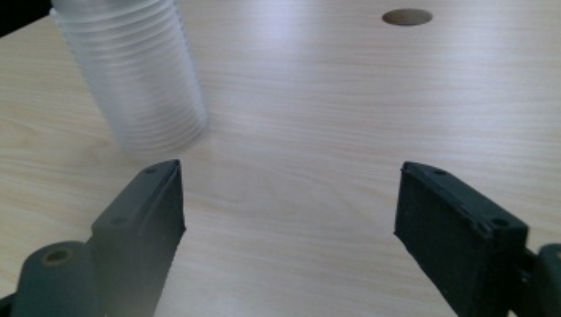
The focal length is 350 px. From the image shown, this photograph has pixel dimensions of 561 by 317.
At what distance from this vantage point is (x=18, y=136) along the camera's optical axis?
275 mm

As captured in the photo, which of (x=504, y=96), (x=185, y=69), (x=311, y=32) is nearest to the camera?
(x=185, y=69)

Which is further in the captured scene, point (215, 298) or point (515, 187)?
point (515, 187)

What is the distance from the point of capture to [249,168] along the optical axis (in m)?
0.218

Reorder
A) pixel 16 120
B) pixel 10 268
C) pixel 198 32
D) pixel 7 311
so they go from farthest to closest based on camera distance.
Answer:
1. pixel 198 32
2. pixel 16 120
3. pixel 10 268
4. pixel 7 311

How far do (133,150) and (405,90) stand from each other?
20.2 centimetres

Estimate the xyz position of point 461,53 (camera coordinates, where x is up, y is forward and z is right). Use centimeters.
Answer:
(8.8, 29.9, 15.1)

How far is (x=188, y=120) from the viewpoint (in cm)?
23.5

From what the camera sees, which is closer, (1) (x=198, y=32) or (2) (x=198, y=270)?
(2) (x=198, y=270)

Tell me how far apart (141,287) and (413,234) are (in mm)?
70

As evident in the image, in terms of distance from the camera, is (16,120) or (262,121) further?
(16,120)

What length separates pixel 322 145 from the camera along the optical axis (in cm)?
22.7

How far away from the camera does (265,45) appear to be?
0.355m

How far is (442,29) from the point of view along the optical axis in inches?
13.33

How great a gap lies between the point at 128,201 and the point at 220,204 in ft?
0.396

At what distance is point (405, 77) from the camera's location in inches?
11.02

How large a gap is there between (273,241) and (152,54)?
0.126 m

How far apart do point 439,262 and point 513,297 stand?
16 millimetres

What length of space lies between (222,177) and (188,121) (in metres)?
0.051

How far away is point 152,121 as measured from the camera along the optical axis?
216mm

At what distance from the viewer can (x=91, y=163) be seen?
0.777 feet

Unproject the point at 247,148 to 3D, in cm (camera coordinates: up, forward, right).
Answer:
(0.6, 23.2, -2.2)

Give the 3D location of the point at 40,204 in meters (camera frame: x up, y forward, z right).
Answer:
(-0.030, 0.210, -0.153)
